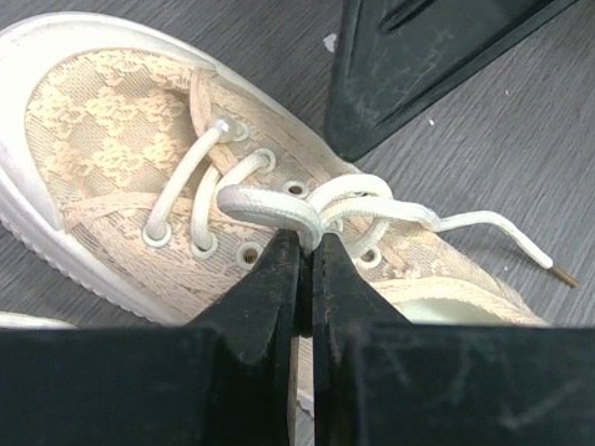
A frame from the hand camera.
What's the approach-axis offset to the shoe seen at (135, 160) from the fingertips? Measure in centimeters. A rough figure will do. 4
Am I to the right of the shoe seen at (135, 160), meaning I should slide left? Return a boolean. true
